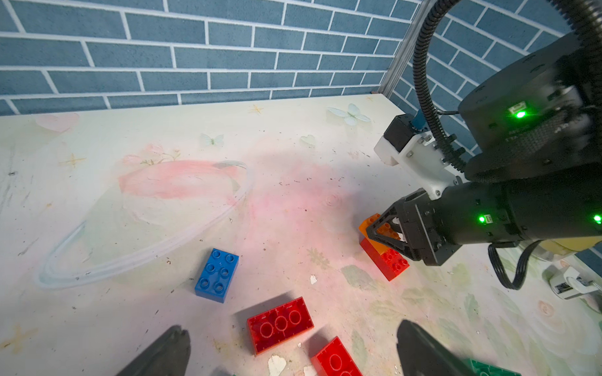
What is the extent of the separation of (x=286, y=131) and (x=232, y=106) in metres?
0.13

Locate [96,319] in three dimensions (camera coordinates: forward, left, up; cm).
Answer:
(19.8, 19.7, -11.8)

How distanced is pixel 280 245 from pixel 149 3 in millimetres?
395

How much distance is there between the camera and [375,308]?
278 mm

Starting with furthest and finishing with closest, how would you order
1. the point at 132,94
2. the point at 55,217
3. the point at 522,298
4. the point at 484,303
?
1. the point at 132,94
2. the point at 522,298
3. the point at 484,303
4. the point at 55,217

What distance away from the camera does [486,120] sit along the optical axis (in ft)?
0.50

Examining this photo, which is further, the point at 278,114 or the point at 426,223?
the point at 278,114

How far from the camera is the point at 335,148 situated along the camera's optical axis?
1.555 ft

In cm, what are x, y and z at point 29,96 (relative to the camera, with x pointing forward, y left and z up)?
(33.9, 42.5, 13.5)

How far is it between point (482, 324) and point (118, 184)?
532mm

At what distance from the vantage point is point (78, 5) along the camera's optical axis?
1.016ft

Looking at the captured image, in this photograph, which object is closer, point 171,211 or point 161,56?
point 171,211

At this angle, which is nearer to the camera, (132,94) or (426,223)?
(426,223)

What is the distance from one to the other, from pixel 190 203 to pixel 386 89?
697 millimetres

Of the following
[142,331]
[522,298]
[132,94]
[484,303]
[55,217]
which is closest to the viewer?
[142,331]

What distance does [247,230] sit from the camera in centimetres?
30.0

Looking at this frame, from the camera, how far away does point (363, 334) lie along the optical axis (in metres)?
0.26

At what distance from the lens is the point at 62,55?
13.01 inches

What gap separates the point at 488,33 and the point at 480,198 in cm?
55.7

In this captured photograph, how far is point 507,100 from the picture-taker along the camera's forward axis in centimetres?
14.2

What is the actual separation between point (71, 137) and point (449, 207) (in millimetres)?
504

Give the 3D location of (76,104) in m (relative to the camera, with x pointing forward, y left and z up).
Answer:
(0.376, 0.388, 0.135)

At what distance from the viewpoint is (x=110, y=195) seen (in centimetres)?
28.1
